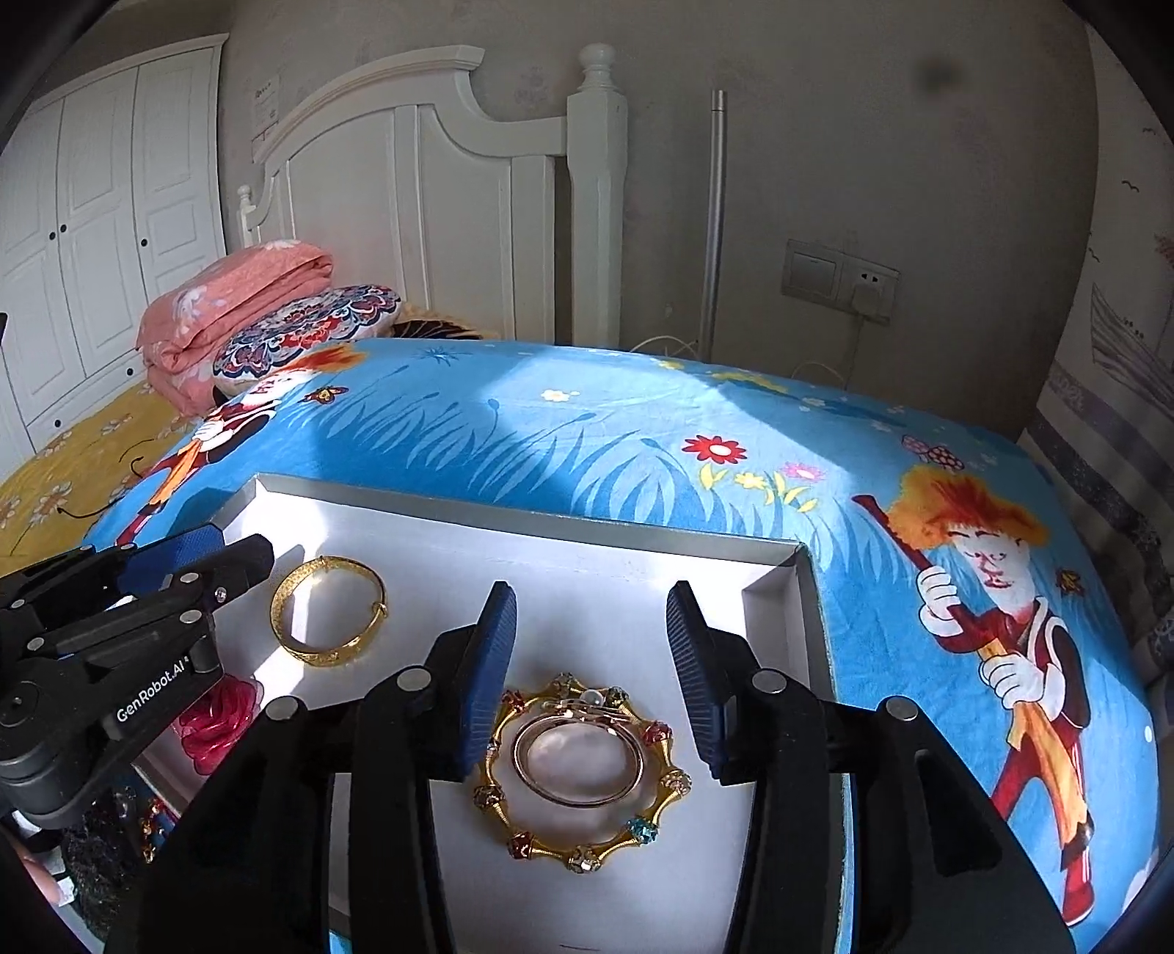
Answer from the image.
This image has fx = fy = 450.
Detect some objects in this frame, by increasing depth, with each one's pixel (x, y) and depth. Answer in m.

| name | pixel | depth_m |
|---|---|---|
| gold bangle | [564, 690] | 0.143 |
| gold bangle | [343, 654] | 0.157 |
| white open box | [591, 594] | 0.187 |
| grey metal pole | [716, 197] | 0.496 |
| white wall socket | [837, 279] | 0.542 |
| colorful patterned pillow | [301, 325] | 0.582 |
| white wooden headboard | [395, 167] | 0.729 |

